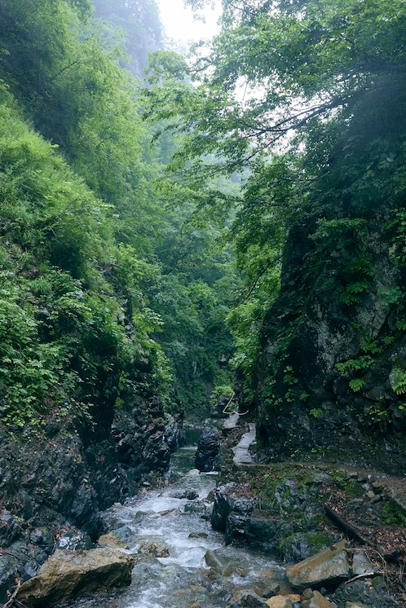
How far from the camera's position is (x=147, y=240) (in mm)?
19506

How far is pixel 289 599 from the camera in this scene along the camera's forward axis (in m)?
5.42

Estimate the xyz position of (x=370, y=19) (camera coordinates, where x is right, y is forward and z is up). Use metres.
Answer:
(2.95, 6.90, 5.02)

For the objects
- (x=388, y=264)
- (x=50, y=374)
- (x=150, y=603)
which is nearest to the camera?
(x=150, y=603)

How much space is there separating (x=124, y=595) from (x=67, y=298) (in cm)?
582

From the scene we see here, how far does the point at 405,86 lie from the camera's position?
865 cm

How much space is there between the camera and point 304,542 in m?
6.96

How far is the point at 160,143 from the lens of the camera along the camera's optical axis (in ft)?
110

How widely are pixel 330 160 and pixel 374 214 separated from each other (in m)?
2.93

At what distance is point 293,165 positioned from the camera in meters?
11.6

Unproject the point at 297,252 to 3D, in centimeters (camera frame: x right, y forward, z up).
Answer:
(284, 1159, 155)

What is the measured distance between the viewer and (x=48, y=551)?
19.7 ft

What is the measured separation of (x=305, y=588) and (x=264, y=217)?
29.5 ft

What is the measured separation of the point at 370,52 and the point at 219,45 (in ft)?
11.2

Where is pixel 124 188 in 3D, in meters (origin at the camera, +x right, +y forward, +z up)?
(-3.85, 18.74, 5.62)

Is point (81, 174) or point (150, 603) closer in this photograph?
point (150, 603)

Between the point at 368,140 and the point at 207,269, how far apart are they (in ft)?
73.0

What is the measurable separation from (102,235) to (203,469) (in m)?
10.7

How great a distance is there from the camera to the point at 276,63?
860 cm

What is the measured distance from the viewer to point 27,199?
10.2m

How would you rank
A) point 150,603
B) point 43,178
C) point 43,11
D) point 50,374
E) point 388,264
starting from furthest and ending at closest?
point 43,11 → point 43,178 → point 388,264 → point 50,374 → point 150,603

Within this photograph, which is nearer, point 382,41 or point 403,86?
point 382,41
